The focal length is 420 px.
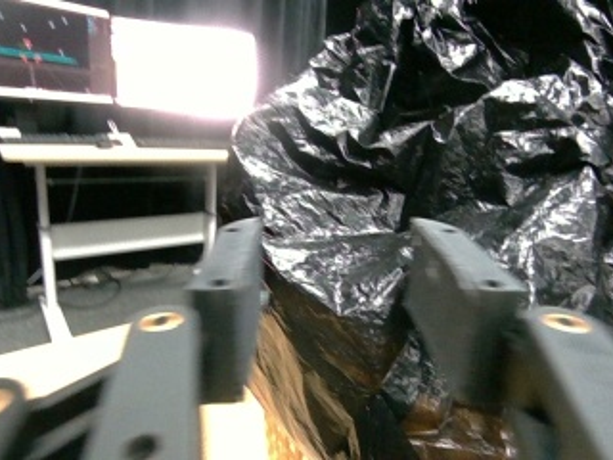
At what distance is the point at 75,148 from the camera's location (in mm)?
1420

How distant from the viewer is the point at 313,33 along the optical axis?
2.261 m

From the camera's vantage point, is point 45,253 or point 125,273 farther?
point 125,273

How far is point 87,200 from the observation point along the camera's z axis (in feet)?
6.055

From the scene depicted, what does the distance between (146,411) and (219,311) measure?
0.086 feet

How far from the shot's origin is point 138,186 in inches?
77.02

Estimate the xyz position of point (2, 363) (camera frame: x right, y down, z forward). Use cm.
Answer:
(-35.1, 15.4, 46.7)

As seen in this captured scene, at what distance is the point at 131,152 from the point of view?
1.500 m

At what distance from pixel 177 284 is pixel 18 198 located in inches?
30.87

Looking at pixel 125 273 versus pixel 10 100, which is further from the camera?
pixel 125 273

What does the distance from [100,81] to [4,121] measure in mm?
399

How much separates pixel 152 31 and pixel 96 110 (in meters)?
0.415

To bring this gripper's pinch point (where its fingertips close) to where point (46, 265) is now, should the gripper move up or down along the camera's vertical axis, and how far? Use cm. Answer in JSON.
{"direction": "down", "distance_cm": 13.4}

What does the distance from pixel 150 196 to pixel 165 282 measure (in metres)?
0.441

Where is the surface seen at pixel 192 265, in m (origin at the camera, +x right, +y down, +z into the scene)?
(-0.637, 0.198, 2.302)

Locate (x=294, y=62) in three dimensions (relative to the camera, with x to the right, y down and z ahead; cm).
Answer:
(-6.9, -90.7, 224.8)

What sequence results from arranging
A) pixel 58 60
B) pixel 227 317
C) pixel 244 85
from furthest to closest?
1. pixel 244 85
2. pixel 58 60
3. pixel 227 317

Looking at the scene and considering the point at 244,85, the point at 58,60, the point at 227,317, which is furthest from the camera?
the point at 244,85

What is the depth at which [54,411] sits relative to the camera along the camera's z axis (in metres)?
0.063

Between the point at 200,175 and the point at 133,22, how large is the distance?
0.739 meters

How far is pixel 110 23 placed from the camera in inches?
62.75

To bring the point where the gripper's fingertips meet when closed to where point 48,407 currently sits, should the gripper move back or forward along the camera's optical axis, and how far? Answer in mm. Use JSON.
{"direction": "back", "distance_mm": 52}

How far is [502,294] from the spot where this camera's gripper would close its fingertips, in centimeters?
5.0

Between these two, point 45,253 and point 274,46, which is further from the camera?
point 274,46

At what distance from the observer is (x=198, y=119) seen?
204.1cm

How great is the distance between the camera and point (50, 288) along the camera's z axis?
1.642 metres

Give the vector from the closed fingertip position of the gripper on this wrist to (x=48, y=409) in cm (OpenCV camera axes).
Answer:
(-4.6, 2.0, -5.2)
